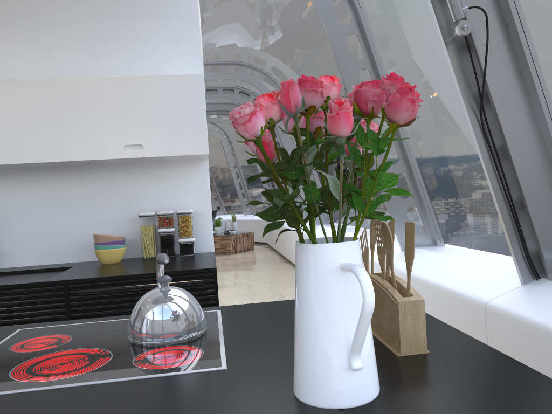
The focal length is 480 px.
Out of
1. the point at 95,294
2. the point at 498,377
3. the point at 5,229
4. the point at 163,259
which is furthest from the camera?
the point at 5,229

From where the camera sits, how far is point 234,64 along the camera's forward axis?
23.5ft

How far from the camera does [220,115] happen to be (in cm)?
1138

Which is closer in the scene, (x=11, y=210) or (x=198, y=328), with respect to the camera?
(x=198, y=328)

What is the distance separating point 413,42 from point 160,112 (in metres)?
1.73

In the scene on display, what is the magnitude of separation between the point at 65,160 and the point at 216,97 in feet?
19.5

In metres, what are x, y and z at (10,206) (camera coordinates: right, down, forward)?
(-1.79, -0.01, 3.23)

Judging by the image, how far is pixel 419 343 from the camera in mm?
1072

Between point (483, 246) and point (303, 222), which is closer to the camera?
point (303, 222)

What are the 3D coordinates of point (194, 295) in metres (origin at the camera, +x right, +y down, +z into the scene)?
(-0.44, 0.49, 2.62)

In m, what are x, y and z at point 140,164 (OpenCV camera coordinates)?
(-0.94, -0.30, 3.34)

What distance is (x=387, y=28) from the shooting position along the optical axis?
3.47m

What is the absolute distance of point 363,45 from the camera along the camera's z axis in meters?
3.84

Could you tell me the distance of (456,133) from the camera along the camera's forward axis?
3.09 metres

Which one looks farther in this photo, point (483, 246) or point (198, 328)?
point (483, 246)

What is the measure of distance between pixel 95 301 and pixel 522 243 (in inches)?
87.0

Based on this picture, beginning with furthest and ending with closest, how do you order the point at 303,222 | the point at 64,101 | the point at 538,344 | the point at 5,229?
the point at 5,229, the point at 64,101, the point at 538,344, the point at 303,222

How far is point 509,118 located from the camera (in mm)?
2281

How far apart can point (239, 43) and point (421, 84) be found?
3.57 m

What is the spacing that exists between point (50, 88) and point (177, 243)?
1.28m

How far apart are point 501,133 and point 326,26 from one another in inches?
77.6

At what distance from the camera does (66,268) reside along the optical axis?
3063mm

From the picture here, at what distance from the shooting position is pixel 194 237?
3306mm
